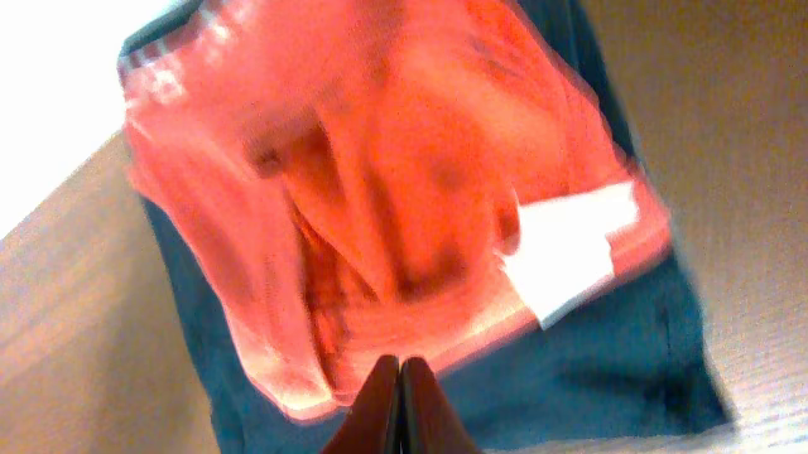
gripper-frame in-plane end effector move to the cloth near [658, 378]: Right by 12 centimetres / down by 7 centimetres.
the cloth near [658, 378] offset from the jaw tips along pointing direction: 7 centimetres.
